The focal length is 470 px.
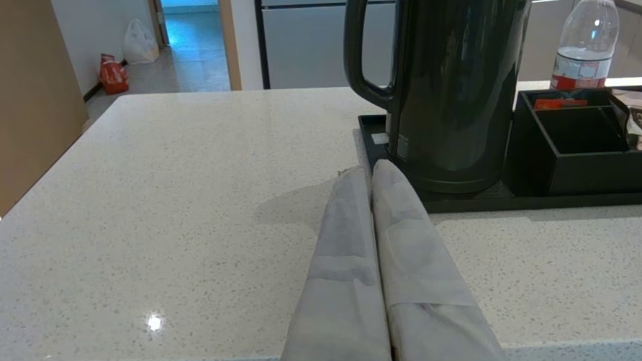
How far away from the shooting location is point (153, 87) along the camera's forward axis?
4.051m

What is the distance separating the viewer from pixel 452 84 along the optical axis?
0.495m

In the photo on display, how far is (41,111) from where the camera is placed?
2.658 metres

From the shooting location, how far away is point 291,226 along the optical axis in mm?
511

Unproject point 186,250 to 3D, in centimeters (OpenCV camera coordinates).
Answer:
(-13.7, 7.2, 48.1)

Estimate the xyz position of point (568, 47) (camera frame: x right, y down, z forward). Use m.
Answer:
(0.315, -0.168, 0.602)

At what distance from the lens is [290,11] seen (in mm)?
2006

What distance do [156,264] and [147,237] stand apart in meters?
0.050

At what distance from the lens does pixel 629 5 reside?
176.6 cm

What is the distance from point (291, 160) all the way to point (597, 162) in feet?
1.195

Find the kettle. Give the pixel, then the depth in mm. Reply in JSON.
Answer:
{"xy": [458, 65], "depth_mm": 485}

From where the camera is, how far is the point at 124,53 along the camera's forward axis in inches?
182.92

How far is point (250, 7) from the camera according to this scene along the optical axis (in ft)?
6.735

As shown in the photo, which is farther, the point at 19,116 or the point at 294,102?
the point at 19,116

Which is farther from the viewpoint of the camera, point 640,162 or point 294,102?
point 294,102

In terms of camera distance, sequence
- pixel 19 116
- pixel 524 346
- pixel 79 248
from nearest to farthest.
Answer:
1. pixel 524 346
2. pixel 79 248
3. pixel 19 116

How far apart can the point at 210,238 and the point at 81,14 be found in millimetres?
3965

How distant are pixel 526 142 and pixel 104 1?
14.842 ft
